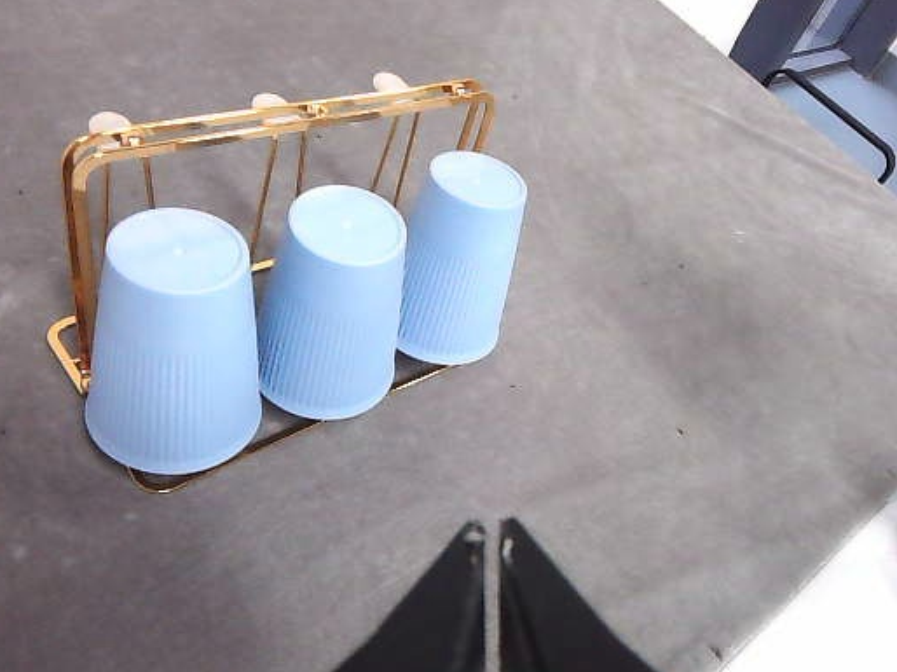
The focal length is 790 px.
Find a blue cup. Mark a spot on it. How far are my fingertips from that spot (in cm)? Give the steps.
Where the fingertips would meet: pixel (499, 545), depth ≈ 12.3 cm
Blue cup: pixel (175, 407), depth ≈ 36.0 cm
Forward = object depth - fingertip depth = 36.0 - 12.3 = 23.7 cm
Right of the fingertips ≈ -14.5 cm
Down from the fingertips ≈ -0.6 cm
Total distance = √(forward² + right² + down²) = √(23.7² + (-14.5)² + (-0.6)²) = 27.8 cm
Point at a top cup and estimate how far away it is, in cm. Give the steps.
Pixel: (466, 219)
Opposite edges: (436, 362), (478, 153)
Span in pixels = √((478 - 436)² + (362 - 153)²) = 213 px
Actual span ≈ 12.6 cm
Depth = focal length × actual span / span in pixels = 790 × 12.6 / 213 = 46.7 cm
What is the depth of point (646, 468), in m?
0.546
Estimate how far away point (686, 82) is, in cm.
94.2
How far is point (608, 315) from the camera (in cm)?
63.7
